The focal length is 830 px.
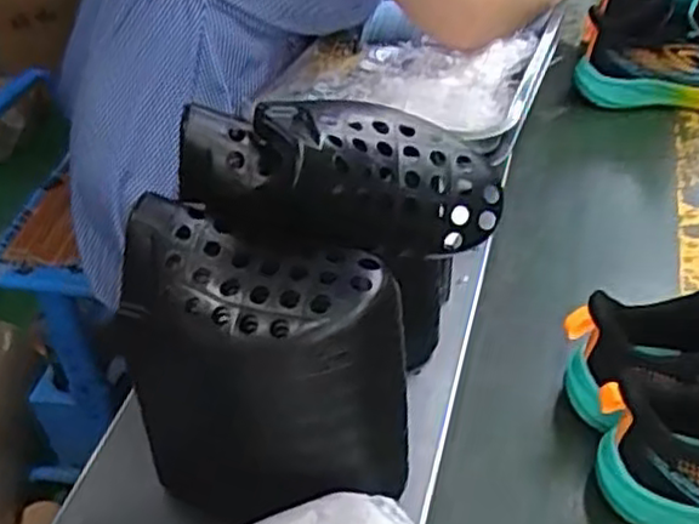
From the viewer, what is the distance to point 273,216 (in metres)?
0.488

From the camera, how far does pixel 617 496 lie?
52.5cm

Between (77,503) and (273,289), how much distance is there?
0.214m

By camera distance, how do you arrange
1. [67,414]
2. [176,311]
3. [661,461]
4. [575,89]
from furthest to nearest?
[67,414] → [575,89] → [661,461] → [176,311]

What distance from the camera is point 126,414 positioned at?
50.7 centimetres

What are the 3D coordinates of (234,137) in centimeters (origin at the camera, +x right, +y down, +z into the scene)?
(-6.7, -7.3, 48.3)

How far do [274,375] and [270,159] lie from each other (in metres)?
0.123

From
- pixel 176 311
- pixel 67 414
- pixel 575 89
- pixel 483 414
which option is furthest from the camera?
pixel 67 414

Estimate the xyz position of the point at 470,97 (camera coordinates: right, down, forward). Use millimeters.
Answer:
(107, -146, 746)

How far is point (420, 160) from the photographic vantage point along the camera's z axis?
19.11 inches

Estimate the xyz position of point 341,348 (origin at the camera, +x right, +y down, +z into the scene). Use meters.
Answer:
(-0.004, 0.046, 0.438)

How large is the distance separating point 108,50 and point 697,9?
2.014 feet

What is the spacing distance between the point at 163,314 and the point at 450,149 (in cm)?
19.3

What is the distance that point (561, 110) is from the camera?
91.4 centimetres

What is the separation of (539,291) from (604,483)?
0.211 meters

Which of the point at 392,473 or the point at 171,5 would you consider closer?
the point at 392,473

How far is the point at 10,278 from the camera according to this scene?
99.1cm

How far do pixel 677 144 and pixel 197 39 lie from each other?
1.610 feet

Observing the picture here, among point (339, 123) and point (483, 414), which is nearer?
point (339, 123)

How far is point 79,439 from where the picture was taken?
1177 mm

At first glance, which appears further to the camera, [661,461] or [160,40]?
[160,40]

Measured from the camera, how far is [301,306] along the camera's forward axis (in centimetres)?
43.7

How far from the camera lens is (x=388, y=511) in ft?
1.543
